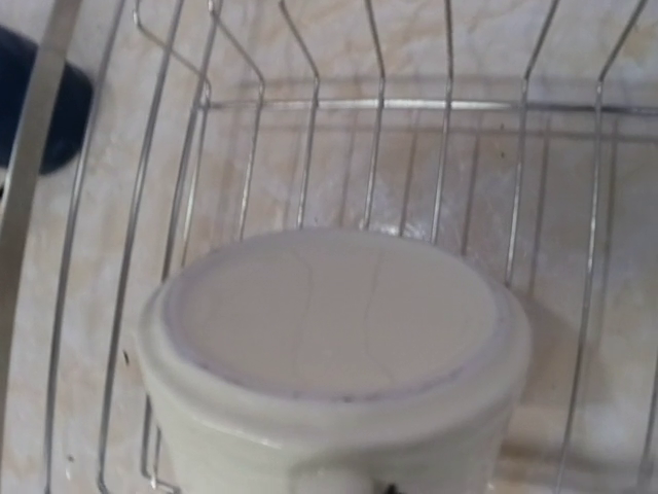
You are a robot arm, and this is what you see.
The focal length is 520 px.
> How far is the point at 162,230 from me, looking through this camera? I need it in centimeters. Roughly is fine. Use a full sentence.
The point at 162,230 lies at roughly 29 centimeters from the camera.
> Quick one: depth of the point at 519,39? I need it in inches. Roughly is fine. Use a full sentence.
From the viewpoint of this photo, the point at 519,39 is 9 inches away.
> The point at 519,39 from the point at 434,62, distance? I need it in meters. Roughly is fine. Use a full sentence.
The point at 434,62 lies at a distance from the point at 519,39 of about 0.04 meters.
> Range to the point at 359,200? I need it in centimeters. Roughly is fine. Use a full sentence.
The distance between the lens and the point at 359,200 is 25 centimeters.
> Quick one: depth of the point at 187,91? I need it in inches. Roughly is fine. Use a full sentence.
The z-distance from the camera to the point at 187,91 is 12 inches.
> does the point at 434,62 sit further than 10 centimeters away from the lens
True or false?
True.
